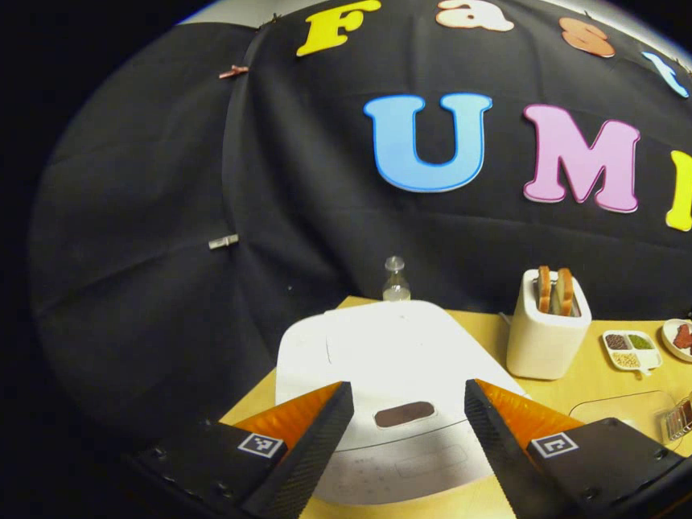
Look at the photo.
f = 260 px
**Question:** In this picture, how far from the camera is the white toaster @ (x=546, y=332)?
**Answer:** The depth is 28.0 centimetres.

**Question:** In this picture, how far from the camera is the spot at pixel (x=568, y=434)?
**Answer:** The depth is 4.4 centimetres.

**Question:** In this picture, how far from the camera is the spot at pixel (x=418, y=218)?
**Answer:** The depth is 63.0 centimetres.

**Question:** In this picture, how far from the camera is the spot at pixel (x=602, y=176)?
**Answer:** The depth is 36.7 centimetres.

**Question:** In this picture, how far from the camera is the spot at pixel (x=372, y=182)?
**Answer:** The depth is 65.1 centimetres.

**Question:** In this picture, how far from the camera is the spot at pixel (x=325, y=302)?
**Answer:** The depth is 86.9 centimetres.

